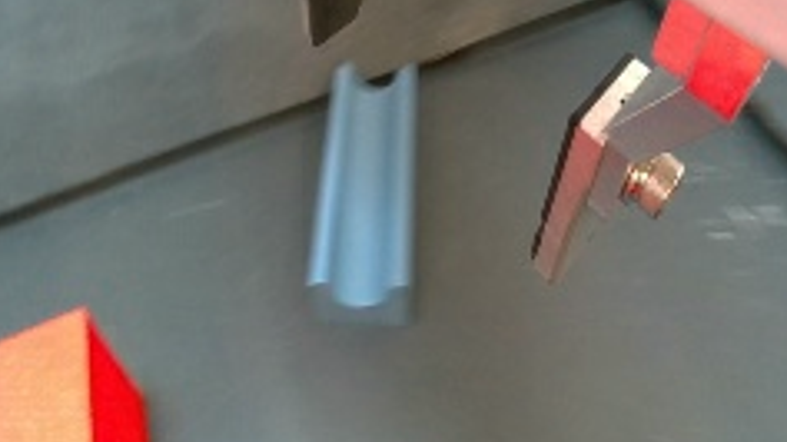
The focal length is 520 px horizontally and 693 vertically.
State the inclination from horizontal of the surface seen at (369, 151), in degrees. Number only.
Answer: 13
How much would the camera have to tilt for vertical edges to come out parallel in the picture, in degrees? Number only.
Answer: 51
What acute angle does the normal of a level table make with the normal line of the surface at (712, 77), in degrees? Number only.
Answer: 84
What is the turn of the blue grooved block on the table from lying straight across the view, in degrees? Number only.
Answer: 87
